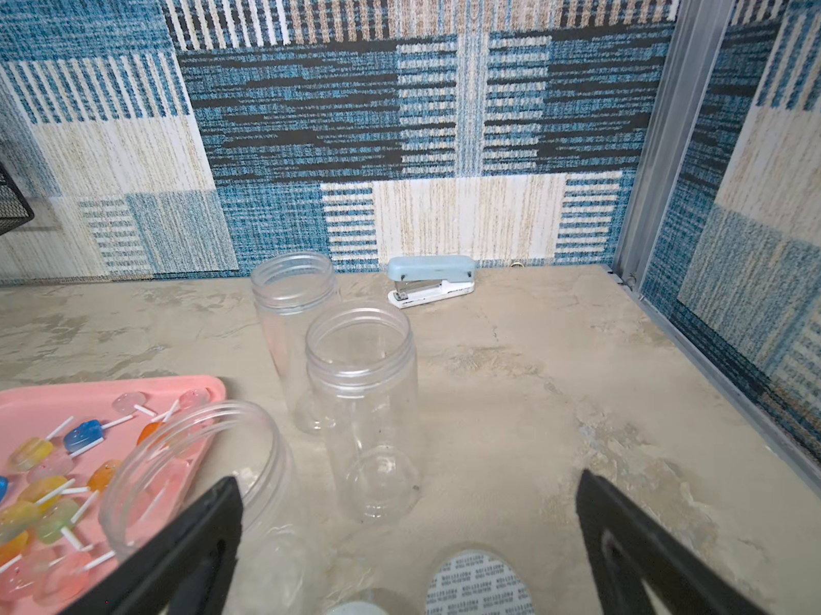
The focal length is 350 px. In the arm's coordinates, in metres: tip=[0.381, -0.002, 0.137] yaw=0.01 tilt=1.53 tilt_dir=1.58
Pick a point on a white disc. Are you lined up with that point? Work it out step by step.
White disc: pixel (479, 586)
Spot straight below the gripper: below the picture
Gap right in the picture ~ 0.028 m
Gap up in the picture ~ 0.030 m
Picture right, in the arm's axes = (cos(yaw), sin(yaw)) = (cos(0.01), sin(0.01)) = (1.000, 0.010)
Picture up, in the arm's axes = (-sin(yaw), cos(yaw)) = (-0.010, 1.000)
Move = gap right * picture right + gap up * picture up = 0.028 * (1.000, 0.010) + 0.030 * (-0.010, 1.000) = (0.028, 0.030) m
Target = tip + move = (0.381, -0.002) + (0.028, 0.030) = (0.409, 0.028) m
Length of the move = sqrt(0.028**2 + 0.030**2) = 0.041 m
Lined up (within 0.02 m)? 0.041 >= 0.02, so no
